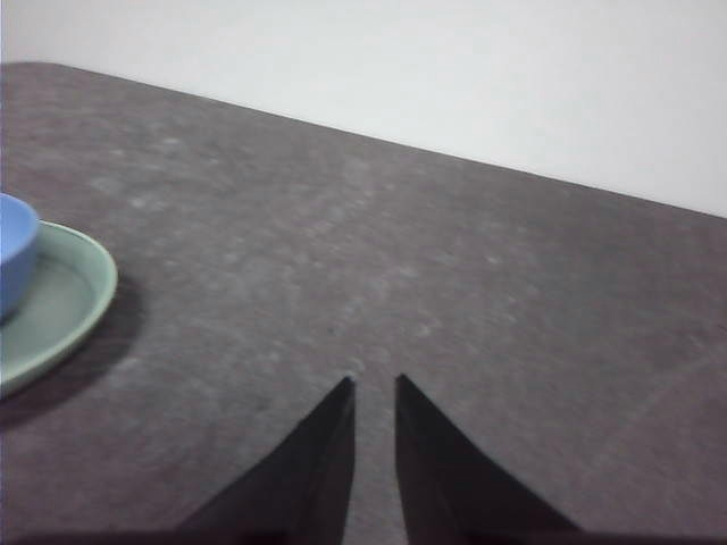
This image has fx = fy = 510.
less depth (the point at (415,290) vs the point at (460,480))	The point at (460,480).
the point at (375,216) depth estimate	51.2 cm.
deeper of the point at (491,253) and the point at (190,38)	The point at (190,38).
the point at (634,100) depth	61.5 cm.
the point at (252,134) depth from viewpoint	67.9 cm.
